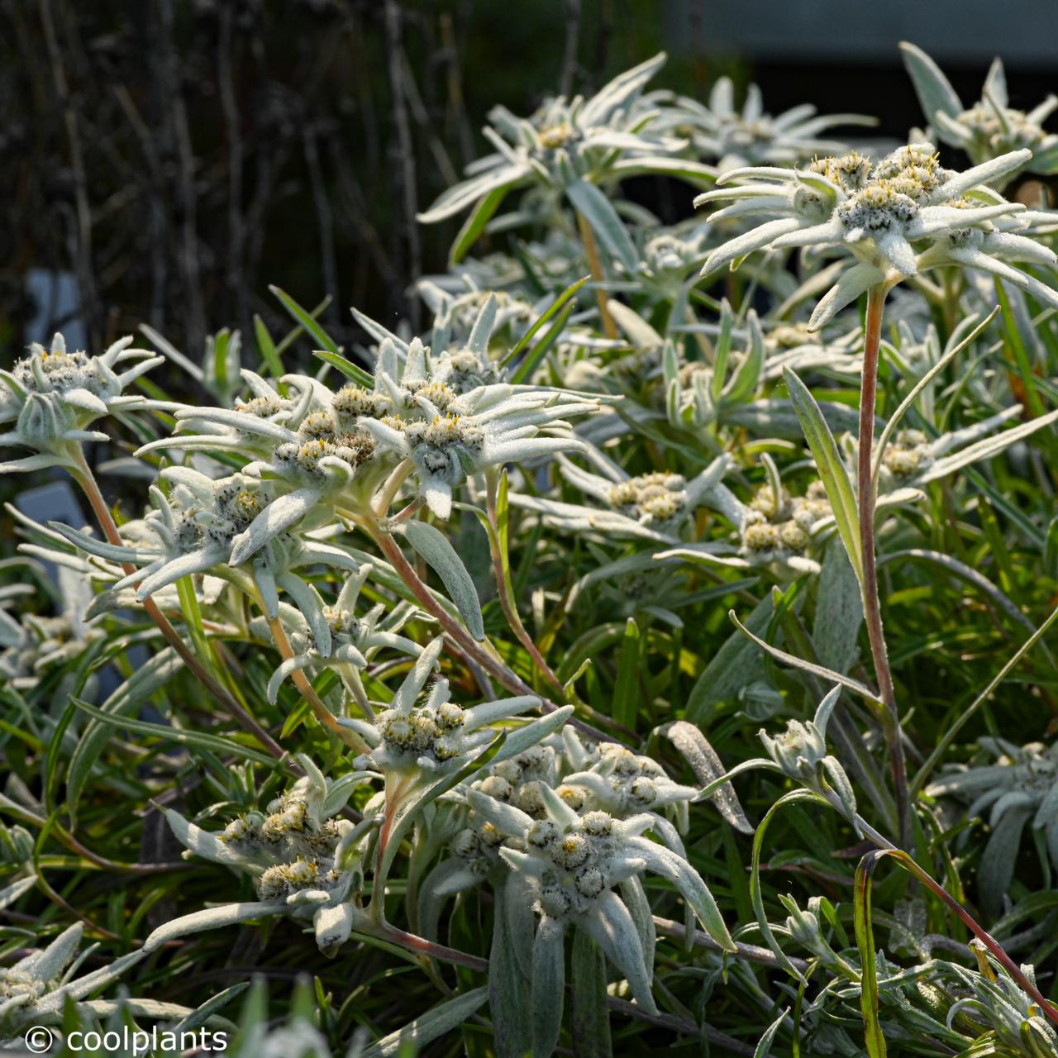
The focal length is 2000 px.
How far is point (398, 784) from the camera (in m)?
0.39
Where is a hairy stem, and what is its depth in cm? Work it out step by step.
Pixel: (869, 549)
Opposite edges: (869, 291), (903, 841)
Span in the image = √((903 − 869)² + (841 − 291)²) = 551 px
Actual span ≈ 11.0 cm
Depth = focal length × actual span / span in the image = 2000 × 11.0 / 551 = 39.9 cm
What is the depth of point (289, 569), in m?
0.41
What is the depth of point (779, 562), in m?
0.45
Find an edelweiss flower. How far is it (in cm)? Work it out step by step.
Pixel: (215, 540)
Opposite edges: (54, 526), (355, 570)
Span in the image = √((355 − 54)² + (570 − 526)²) = 304 px
Actual span ≈ 6.1 cm
Depth = focal length × actual span / span in the image = 2000 × 6.1 / 304 = 40.1 cm
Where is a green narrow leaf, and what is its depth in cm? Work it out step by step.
Pixel: (827, 467)
Opposite edges: (787, 367), (861, 583)
Span in the image = √((861 − 787)² + (583 − 367)²) = 228 px
Actual span ≈ 4.6 cm
Depth = focal length × actual span / span in the image = 2000 × 4.6 / 228 = 40.4 cm
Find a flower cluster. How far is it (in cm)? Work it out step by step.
Pixel: (592, 879)
Opposite edges: (469, 793), (731, 947)
Span in the image = √((731 − 469)² + (947 − 793)²) = 304 px
Actual span ≈ 5.9 cm
Depth = focal length × actual span / span in the image = 2000 × 5.9 / 304 = 38.8 cm
